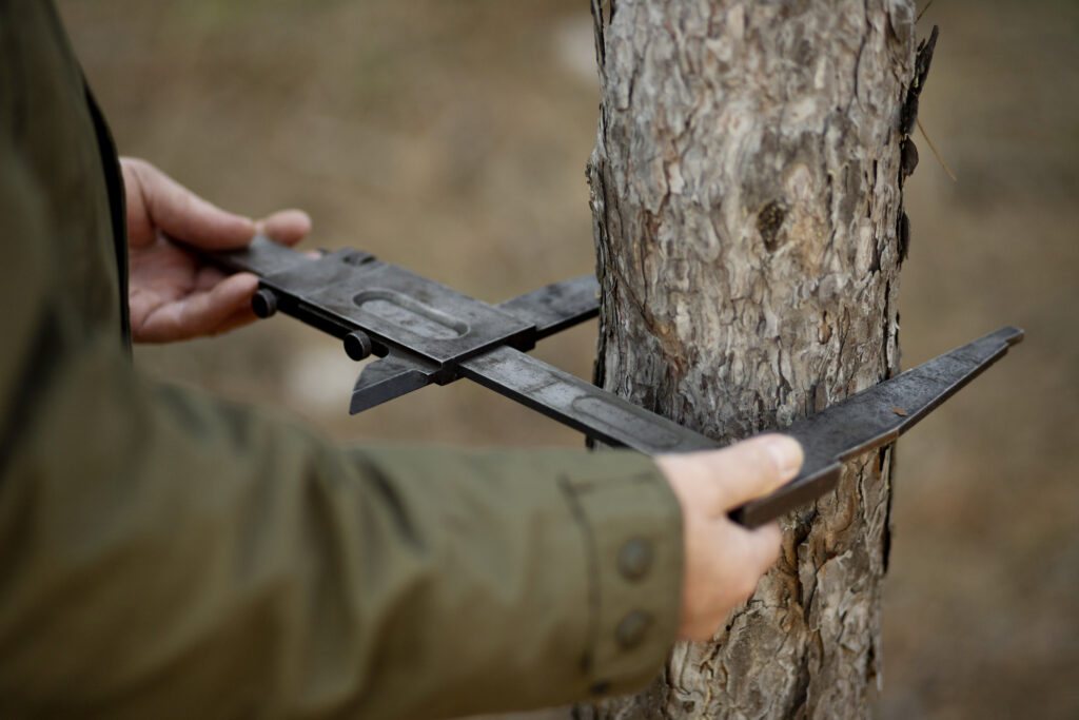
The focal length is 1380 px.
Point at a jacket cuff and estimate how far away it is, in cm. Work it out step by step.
Location: (628, 568)
Opposite edges: (626, 451), (630, 688)
Size in pixels = sqrt((630 - 626)^2 + (688 - 451)^2) = 237 px
Real size ≈ 11.5 cm
Depth = focal length * real size / size in pixels = 1380 * 11.5 / 237 = 67.0 cm
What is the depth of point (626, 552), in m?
0.661
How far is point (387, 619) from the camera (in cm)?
63.0
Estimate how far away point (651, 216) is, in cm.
83.7
